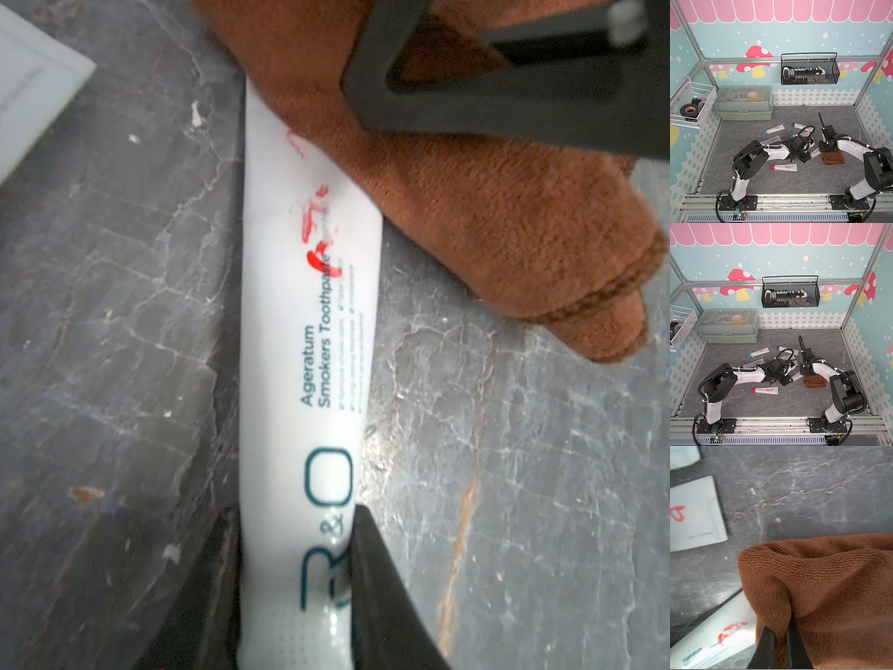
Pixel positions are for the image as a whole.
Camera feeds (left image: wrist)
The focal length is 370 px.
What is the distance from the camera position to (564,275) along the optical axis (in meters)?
0.110

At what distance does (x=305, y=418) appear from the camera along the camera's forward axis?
3.63 inches

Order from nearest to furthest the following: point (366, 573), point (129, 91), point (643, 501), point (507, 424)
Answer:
1. point (366, 573)
2. point (129, 91)
3. point (507, 424)
4. point (643, 501)

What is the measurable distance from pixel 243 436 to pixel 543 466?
0.115 meters

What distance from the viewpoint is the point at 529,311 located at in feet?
0.395

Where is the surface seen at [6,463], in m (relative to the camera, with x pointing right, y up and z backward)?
(-0.074, -0.027, -0.077)

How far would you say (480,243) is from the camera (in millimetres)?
115

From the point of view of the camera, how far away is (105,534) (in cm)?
8.4

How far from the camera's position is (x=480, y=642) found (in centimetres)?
12.8

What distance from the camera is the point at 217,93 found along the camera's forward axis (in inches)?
4.27

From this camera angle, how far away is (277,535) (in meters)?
0.086

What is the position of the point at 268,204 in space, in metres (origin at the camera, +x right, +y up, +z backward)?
(-0.020, 0.035, -0.107)

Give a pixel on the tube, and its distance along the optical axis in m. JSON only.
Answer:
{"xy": [309, 348], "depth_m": 0.097}

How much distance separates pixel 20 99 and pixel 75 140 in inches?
0.53

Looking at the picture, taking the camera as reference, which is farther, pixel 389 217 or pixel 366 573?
pixel 389 217

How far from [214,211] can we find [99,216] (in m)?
0.030

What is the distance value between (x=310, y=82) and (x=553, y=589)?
0.580 feet
